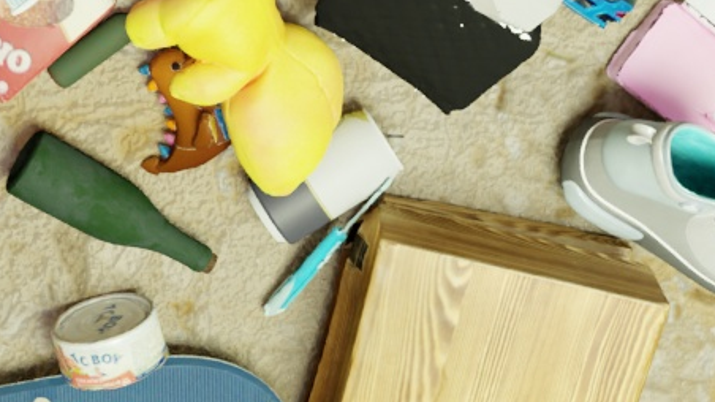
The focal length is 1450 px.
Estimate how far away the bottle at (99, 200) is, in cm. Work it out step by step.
Edges: (17, 156), (213, 263)
Actual span ≈ 17.3 cm
Span in the image = √((213 − 17)² + (263 − 156)²) = 223 px
Distance = focal length × actual span / span in the image = 1450 × 17.3 / 223 = 112.5 cm
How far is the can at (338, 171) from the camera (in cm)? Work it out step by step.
Edges: (264, 226), (386, 134)
Actual span ≈ 12.0 cm
Span in the image = √((386 − 264)² + (226 − 134)²) = 153 px
Distance = focal length × actual span / span in the image = 1450 × 12.0 / 153 = 113.7 cm
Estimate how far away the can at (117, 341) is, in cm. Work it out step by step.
Edges: (57, 358), (160, 324)
Actual span ≈ 8.6 cm
Span in the image = √((160 − 57)² + (358 − 324)²) = 108 px
Distance = focal length × actual span / span in the image = 1450 × 8.6 / 108 = 115.5 cm
